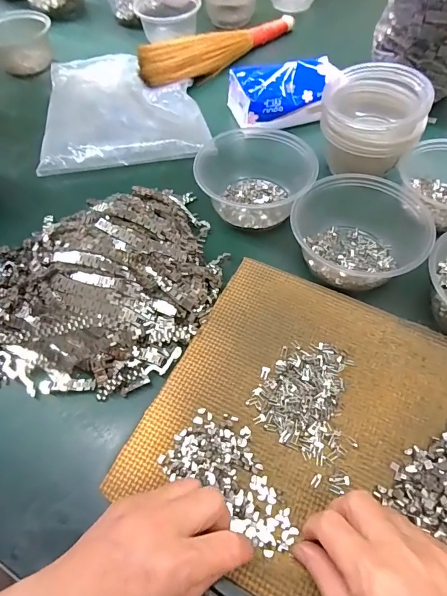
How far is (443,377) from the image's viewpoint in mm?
353

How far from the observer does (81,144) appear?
20.48 inches

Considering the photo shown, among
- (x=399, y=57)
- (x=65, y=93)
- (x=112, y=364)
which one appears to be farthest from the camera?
(x=65, y=93)

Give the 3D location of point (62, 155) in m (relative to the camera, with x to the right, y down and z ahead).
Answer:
(-0.211, -0.186, 0.511)

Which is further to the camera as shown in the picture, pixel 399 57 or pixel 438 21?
pixel 399 57

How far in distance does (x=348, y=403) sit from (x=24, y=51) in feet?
2.384

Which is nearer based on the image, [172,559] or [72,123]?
[172,559]

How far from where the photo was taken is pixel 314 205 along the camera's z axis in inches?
17.21

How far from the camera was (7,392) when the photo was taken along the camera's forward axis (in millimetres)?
359

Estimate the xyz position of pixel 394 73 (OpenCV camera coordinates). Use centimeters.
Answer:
(19.4, -25.5, 44.2)

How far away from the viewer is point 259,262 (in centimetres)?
43.0

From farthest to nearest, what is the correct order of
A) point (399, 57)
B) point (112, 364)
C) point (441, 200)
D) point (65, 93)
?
point (65, 93) → point (399, 57) → point (441, 200) → point (112, 364)

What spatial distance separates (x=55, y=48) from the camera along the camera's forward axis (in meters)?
0.748

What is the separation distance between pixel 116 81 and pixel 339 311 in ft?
1.604

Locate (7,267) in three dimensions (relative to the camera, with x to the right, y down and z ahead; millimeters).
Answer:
(-237, -34, 429)

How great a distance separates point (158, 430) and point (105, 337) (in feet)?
0.314

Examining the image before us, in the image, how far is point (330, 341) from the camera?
0.373 meters

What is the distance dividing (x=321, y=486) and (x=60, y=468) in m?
0.213

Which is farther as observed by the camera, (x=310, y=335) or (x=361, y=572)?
(x=310, y=335)

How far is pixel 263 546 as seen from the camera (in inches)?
11.04

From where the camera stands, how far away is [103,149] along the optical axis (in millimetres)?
522

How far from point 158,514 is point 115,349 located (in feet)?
0.516

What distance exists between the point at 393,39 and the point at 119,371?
0.555 meters
